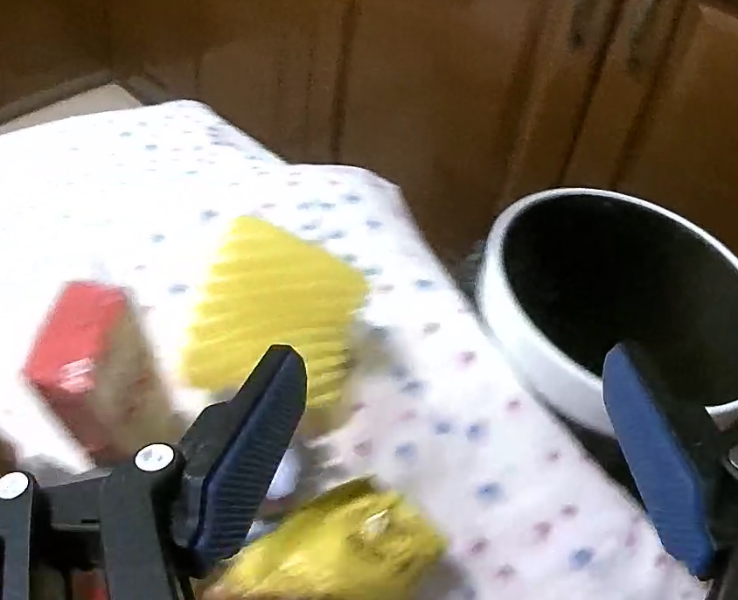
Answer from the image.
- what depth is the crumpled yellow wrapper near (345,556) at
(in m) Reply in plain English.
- The crumpled yellow wrapper near (345,556) sits 0.162 m from the camera.
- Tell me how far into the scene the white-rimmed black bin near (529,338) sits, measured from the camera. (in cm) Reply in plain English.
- The white-rimmed black bin near (529,338) lies at roughly 25.8 cm from the camera.
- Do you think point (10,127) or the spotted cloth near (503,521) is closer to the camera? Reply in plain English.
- Of the two, point (10,127) and the spotted cloth near (503,521), the one nearest the camera is the spotted cloth near (503,521).
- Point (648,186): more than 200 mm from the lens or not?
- Yes
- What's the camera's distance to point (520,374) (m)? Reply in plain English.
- Along the camera's viewing axis, point (520,374) is 0.269 m out.
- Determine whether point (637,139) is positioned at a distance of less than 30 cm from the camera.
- No
